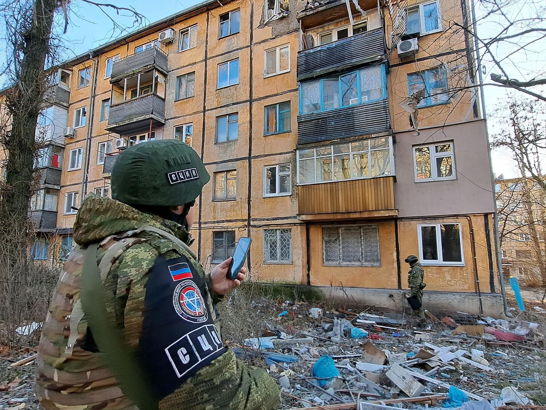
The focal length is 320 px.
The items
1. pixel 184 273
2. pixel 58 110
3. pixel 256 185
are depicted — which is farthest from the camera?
pixel 58 110

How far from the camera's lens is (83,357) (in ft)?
3.55

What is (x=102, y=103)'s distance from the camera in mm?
19831

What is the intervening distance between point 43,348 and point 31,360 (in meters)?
4.23

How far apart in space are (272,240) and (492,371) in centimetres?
896

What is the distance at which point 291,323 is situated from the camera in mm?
8663

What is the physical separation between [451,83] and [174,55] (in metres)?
13.9

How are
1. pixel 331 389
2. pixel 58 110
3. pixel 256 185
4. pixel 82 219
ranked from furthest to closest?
1. pixel 58 110
2. pixel 256 185
3. pixel 331 389
4. pixel 82 219

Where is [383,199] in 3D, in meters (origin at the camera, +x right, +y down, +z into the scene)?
(3.76, -0.19, 11.05)

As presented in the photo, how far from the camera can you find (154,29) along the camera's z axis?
59.9ft

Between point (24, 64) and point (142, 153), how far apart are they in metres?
7.21

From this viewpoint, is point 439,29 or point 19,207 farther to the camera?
point 439,29

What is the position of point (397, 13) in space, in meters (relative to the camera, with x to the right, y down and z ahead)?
(4.54, -7.04, 11.90)

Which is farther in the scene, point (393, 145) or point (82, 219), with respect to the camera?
point (393, 145)

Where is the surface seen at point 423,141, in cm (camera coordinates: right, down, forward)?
(526, -224, 1139)

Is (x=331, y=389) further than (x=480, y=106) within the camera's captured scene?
No

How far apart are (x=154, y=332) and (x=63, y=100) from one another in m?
25.1

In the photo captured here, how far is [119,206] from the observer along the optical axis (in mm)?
1316

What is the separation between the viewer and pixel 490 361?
612cm

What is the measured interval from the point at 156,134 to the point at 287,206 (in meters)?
8.81

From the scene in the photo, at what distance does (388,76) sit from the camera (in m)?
12.3

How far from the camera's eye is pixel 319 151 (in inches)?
492

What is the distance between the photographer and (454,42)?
37.5 ft
